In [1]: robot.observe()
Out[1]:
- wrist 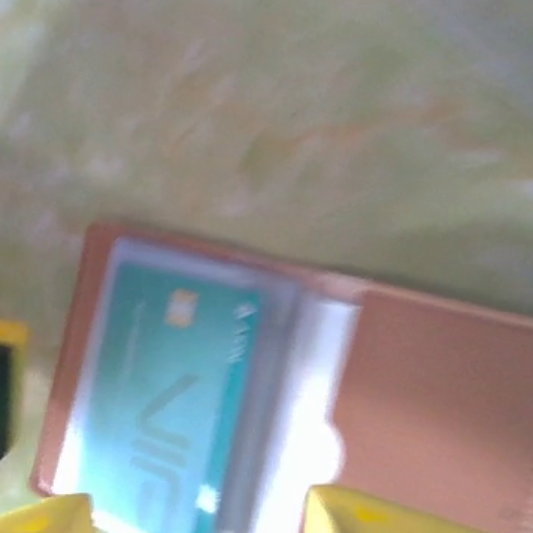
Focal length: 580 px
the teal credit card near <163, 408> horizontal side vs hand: Left
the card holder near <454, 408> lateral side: Right
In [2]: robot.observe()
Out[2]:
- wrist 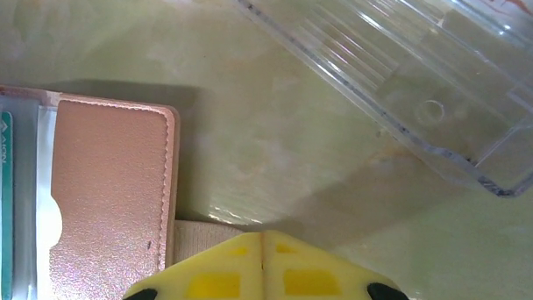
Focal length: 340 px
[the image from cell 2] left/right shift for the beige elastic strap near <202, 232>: 2 cm left
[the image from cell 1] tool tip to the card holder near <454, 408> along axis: 6 cm
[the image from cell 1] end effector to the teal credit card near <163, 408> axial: 9 cm
